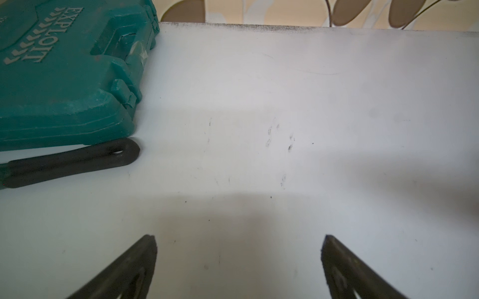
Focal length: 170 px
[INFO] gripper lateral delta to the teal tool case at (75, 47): Left 17.5 centimetres
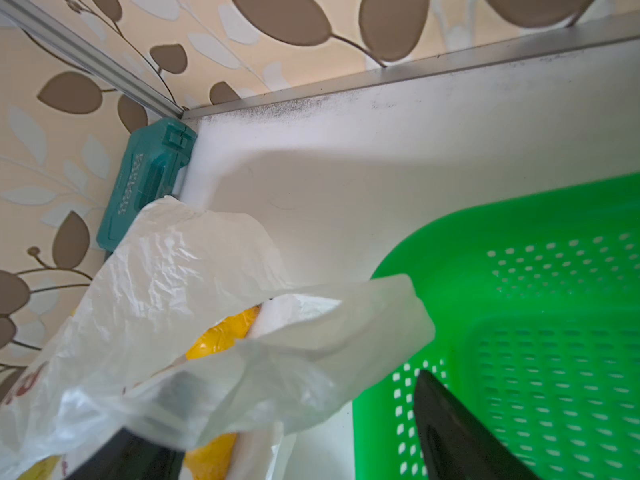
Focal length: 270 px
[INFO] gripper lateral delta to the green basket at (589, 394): Right 16.2 centimetres
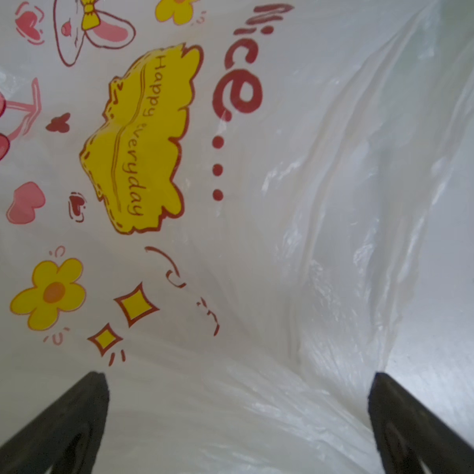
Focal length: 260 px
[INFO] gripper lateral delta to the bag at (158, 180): Left 5.4 centimetres
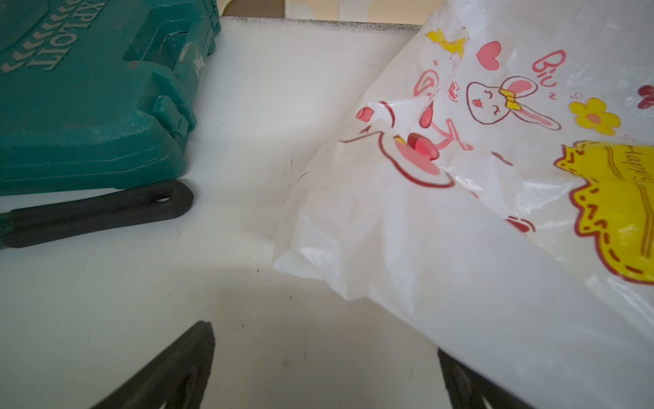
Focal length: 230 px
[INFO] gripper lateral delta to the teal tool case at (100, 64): Left 16.0 centimetres
